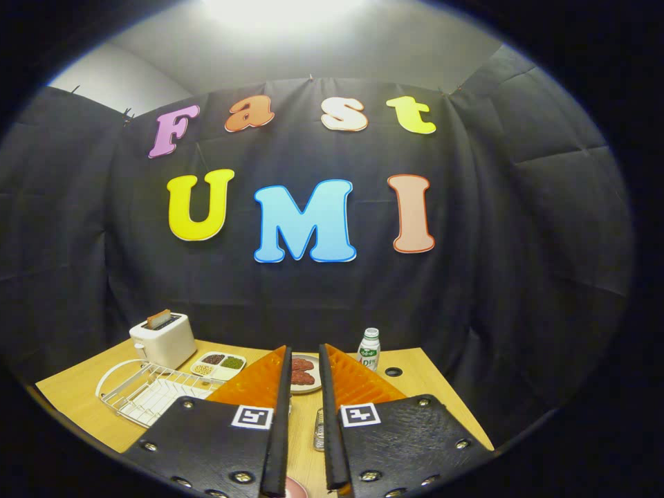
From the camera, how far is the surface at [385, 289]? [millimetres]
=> 712 mm.
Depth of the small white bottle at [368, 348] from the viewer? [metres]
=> 0.493 m.
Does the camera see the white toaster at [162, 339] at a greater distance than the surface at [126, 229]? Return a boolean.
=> False
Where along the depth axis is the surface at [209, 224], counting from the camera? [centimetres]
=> 72.0 cm.
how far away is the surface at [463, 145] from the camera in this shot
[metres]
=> 0.732 m.
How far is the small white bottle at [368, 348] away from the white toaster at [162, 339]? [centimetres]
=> 54.5 cm.
